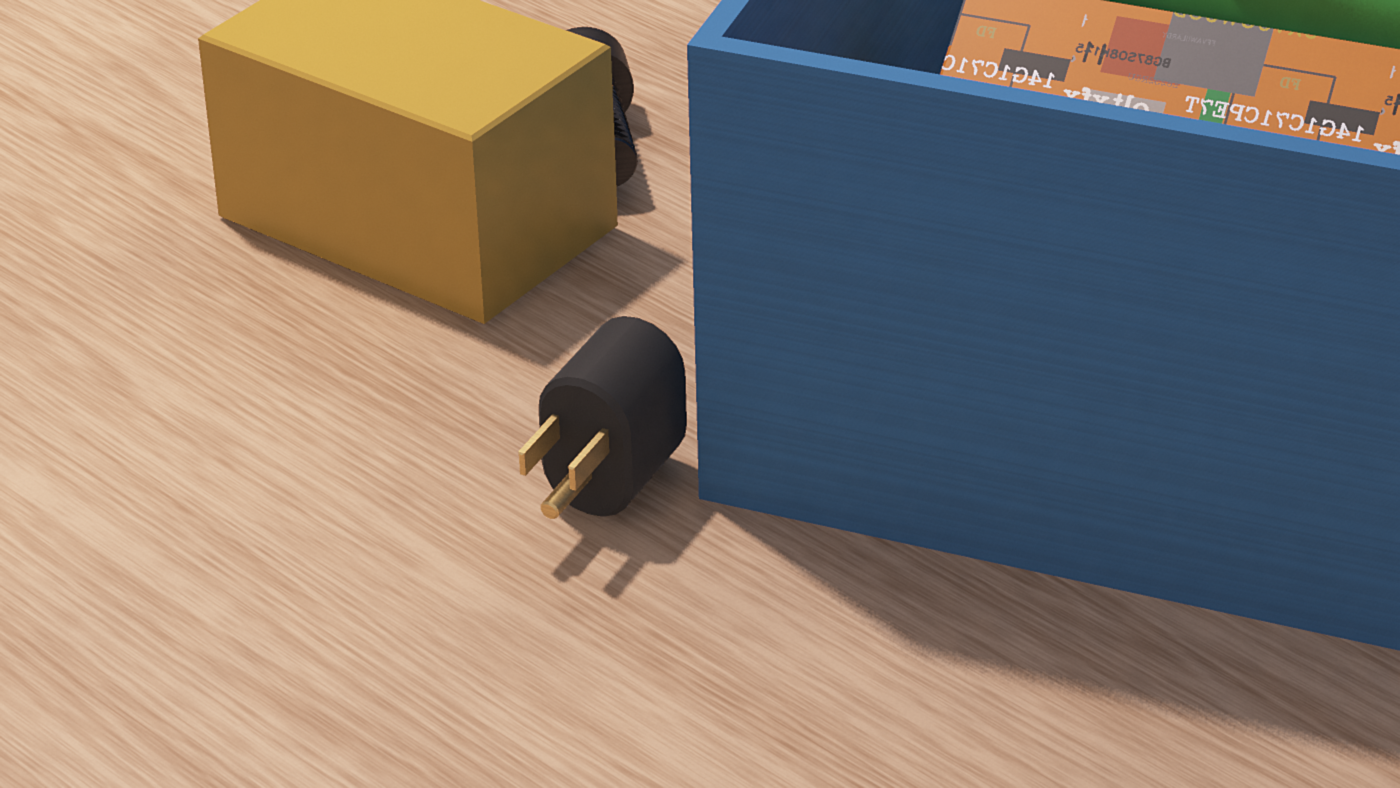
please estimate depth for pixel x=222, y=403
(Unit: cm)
Maybe 86.4 cm.
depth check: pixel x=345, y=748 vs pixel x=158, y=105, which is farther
My answer is pixel x=158, y=105.
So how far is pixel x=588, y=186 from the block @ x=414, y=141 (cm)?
approx 5.5 cm
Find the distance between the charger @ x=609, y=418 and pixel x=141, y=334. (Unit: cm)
My estimate is 14.7 cm.
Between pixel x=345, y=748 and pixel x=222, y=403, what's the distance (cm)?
The distance is about 13.3 cm.
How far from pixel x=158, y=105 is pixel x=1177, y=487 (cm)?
That's roughly 33.7 cm.
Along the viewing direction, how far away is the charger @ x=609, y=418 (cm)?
Approximately 80.4 cm.
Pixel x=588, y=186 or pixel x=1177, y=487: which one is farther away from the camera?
Pixel x=588, y=186 is the farther one.
